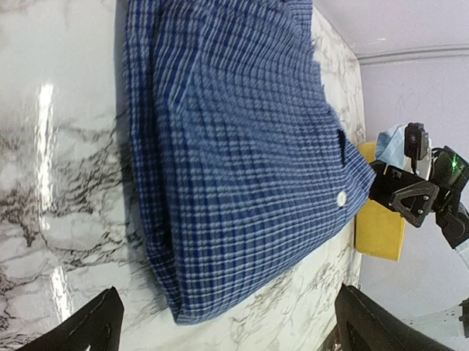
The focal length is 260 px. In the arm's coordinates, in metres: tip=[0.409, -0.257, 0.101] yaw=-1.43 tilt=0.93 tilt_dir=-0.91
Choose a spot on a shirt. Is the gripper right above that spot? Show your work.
Shirt: at (245, 158)
Where the gripper would land: (122, 253)
Gap right in the picture ≈ 0.061 m
Gap up in the picture ≈ 0.060 m
Picture right, in the arm's axes = (cos(yaw), sin(yaw)) = (cos(-1.43), sin(-1.43)) = (0.140, -0.990)
Picture up, in the arm's axes = (-sin(yaw), cos(yaw)) = (0.990, 0.140)
Move = gap right × picture right + gap up × picture up = 0.061 × (0.140, -0.990) + 0.060 × (0.990, 0.140) = (0.068, -0.052) m
New position = tip + move = (0.409, -0.257) + (0.068, -0.052) = (0.477, -0.309) m
Distance to move = √(0.068² + (-0.052)²) = 0.086 m
Lined up (within 0.02 m)? 0.086 ≥ 0.02, so no
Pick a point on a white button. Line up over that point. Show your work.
White button: at (342, 196)
Where the gripper would land: (122, 253)
Gap right in the picture ≈ 0.168 m
Gap up in the picture ≈ 0.026 m
Picture right, in the arm's axes = (cos(yaw), sin(yaw)) = (cos(-1.43), sin(-1.43)) = (0.140, -0.990)
Picture up, in the arm's axes = (-sin(yaw), cos(yaw)) = (0.990, 0.140)
Move = gap right × picture right + gap up × picture up = 0.168 × (0.140, -0.990) + 0.026 × (0.990, 0.140) = (0.049, -0.163) m
New position = tip + move = (0.409, -0.257) + (0.049, -0.163) = (0.458, -0.420) m
Distance to move = √(0.049² + (-0.163)²) = 0.170 m
Lined up before moving (within 0.02 m)? 0.170 ≥ 0.02, so no
